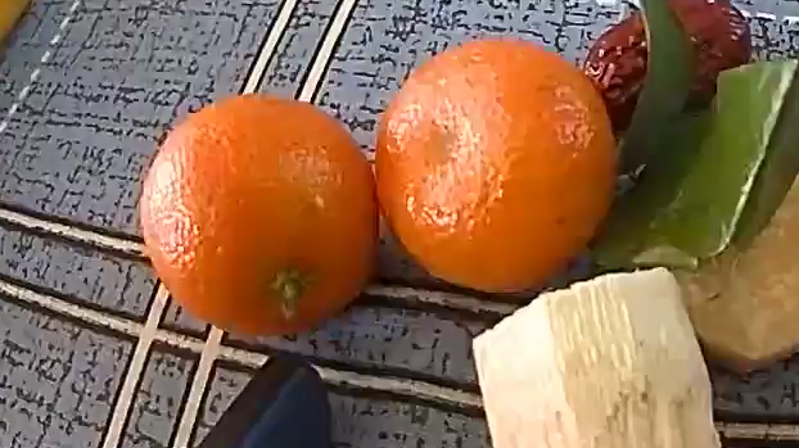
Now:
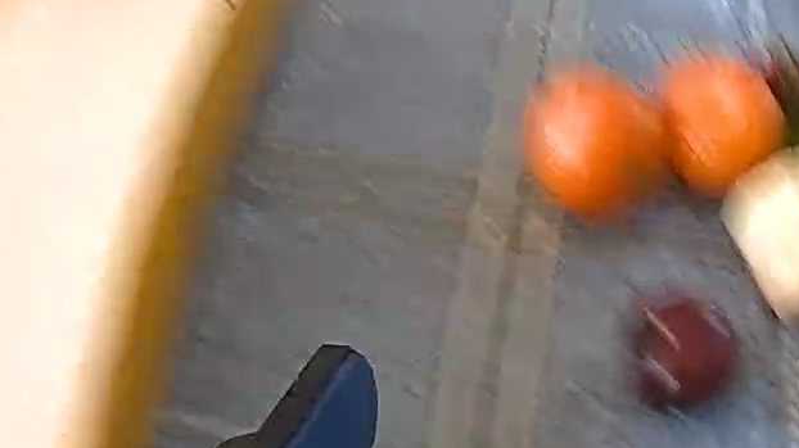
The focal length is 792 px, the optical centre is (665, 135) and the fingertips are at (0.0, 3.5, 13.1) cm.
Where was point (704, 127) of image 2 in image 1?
[432, 180]
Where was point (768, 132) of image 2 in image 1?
[568, 183]
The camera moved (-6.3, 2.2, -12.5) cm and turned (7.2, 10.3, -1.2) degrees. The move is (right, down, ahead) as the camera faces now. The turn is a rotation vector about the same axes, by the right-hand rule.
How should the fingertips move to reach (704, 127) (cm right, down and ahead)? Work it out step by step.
Match in image 1: (432, 180)
Lens distortion: small
Corrected for the turn = (432, 180) rotated by (-7.2, -10.3, 1.2) degrees = (259, 282)
Disparity in x = 259 − 704 = -445 px
Pixels from centre = 259 − 665 = -406 px
Depth = (focal length × move right − pixels from centre × move ahead) / disparity = (792 × (-6.3) − (-406) × (-12.5)) / (-445) = (-4989.6 − 5075) / (-445) = -10064.6 / (-445) = 22.6 cm
Right of the camera = (x − centre x) × depth / focal length = (704 − 665) × 22.6 / 792 = 1.1 cm
Down from the camera = (y − centre y) × depth / focal length = (127 − 135) × 22.6 / 792 = -0.2 cm
From the fingertips = (right, down, depth) − fingertips = (1.1, -0.2, 22.6) − (0.0, 3.5, 13.1) = (1.1, -3.7, 9.5) cm
If I closed now, would that point be between the fingertips? no
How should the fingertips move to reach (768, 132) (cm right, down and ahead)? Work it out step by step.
Match in image 1: (568, 183)
Lens distortion: small
Corrected for the turn = (568, 183) rotated by (-7.2, -10.3, 1.2) degrees = (413, 285)
Disparity in x = 413 − 768 = -355 px
Pixels from centre = 413 − 665 = -252 px
Depth = (focal length × move right − pixels from centre × move ahead) / disparity = (792 × (-6.3) − (-252) × (-12.5)) / (-355) = (-4989.6 − 3150) / (-355) = -8139.6 / (-355) = 22.9 cm
Right of the camera = (x − centre x) × depth / focal length = (768 − 665) × 22.9 / 792 = 3.0 cm
Down from the camera = (y − centre y) × depth / focal length = (132 − 135) × 22.9 / 792 = -0.1 cm
From the fingertips = (right, down, depth) − fingertips = (3.0, -0.1, 22.9) − (0.0, 3.5, 13.1) = (3.0, -3.6, 9.8) cm
If I closed now, would that point be between the fingertips? no
